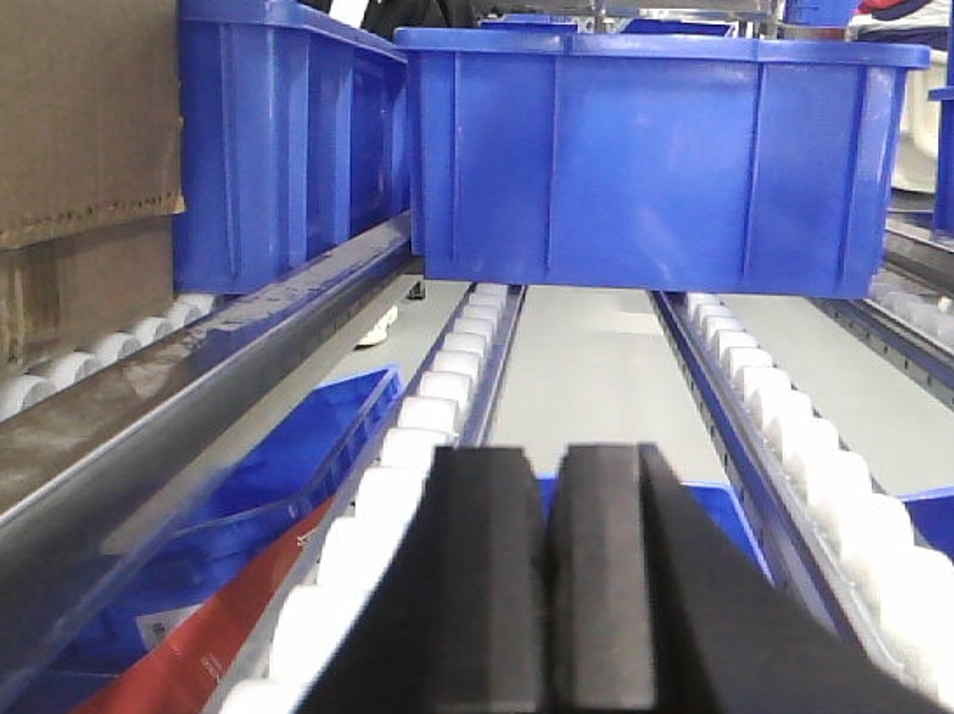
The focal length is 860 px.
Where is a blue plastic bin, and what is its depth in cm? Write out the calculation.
Pixel: (659, 147)
Opposite edges: (414, 151), (888, 172)
Size in the image = sqrt((888 - 414)^2 + (172 - 151)^2) = 474 px
True size: about 31.9 cm
Distance = focal length * true size / size in the image = 860 * 31.9 / 474 = 57.9 cm
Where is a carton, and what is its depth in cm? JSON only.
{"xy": [63, 107], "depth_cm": 36.5}
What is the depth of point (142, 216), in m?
0.449
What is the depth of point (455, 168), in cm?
61.3
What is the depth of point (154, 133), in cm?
45.9
